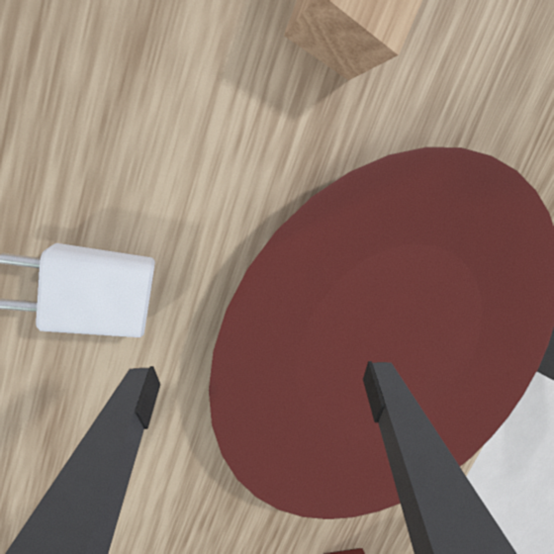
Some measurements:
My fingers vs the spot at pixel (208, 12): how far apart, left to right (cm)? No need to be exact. Left: 2 cm.
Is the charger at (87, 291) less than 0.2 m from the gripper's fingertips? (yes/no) Yes.
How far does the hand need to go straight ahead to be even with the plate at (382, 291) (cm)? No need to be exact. 8 cm.
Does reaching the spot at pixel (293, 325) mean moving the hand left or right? Right.
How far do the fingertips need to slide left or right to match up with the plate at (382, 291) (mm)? Right: 71 mm.
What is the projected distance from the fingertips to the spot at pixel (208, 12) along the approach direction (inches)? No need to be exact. 4 in.
